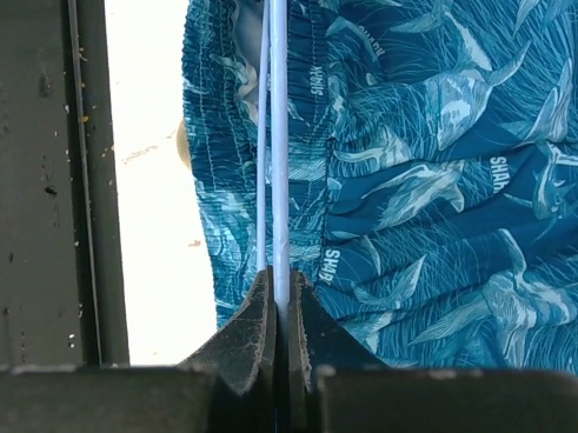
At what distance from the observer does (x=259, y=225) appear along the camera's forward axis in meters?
0.26

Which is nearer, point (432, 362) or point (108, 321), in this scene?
point (432, 362)

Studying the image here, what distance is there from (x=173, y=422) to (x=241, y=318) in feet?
0.24

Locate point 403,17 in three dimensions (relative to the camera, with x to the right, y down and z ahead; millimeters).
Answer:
(71, -124, 286)

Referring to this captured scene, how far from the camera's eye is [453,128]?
25.6 cm

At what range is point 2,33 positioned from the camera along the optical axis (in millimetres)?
315

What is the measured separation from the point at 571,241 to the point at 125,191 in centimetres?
26.6

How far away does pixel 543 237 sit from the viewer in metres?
0.25

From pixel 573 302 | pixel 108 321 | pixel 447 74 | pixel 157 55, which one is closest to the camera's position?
pixel 573 302

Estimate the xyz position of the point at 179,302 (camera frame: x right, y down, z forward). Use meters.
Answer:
(-0.068, 0.053, 0.284)

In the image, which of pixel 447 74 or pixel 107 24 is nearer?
pixel 447 74

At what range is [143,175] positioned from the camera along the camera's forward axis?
297 mm

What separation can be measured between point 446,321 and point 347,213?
0.08 metres

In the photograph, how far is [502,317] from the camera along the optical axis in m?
0.24

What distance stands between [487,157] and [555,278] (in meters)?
0.08

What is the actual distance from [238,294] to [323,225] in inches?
2.54

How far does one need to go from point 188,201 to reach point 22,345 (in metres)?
0.14

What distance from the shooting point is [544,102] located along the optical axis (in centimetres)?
24.2

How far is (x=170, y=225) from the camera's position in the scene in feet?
0.96

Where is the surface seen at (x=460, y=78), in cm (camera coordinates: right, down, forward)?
(9.6, -7.7, 25.7)

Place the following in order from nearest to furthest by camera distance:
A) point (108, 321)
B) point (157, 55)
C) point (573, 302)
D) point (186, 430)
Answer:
point (186, 430) → point (573, 302) → point (108, 321) → point (157, 55)

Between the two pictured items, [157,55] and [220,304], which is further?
[157,55]

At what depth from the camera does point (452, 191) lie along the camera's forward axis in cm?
26.2
